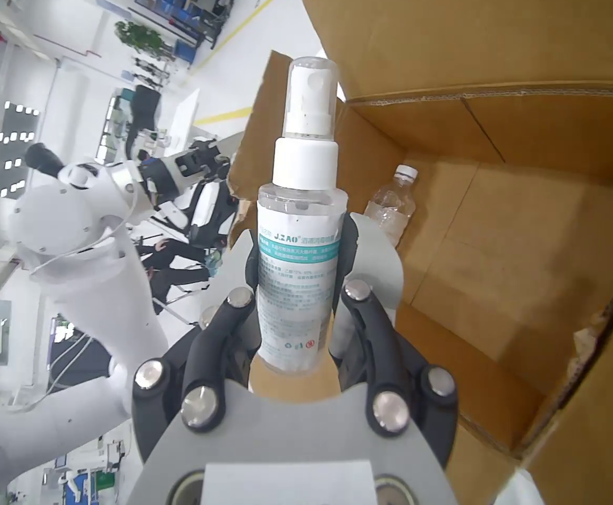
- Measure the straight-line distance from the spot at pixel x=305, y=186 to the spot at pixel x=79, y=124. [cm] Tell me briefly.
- Somewhere around 761.2 cm.
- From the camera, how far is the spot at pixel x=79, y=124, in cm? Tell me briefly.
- Roughly 504.8 cm.
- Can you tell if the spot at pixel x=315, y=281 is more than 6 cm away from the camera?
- yes
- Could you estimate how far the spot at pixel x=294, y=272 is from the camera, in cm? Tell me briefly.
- Roughly 11.0 cm from the viewpoint.
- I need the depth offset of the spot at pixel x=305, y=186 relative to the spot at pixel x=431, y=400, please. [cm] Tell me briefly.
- By about 3.8 cm.
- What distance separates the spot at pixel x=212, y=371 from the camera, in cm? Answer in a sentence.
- I'd say 6.6 cm.
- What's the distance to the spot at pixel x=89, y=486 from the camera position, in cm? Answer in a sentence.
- It's about 336.2 cm away.
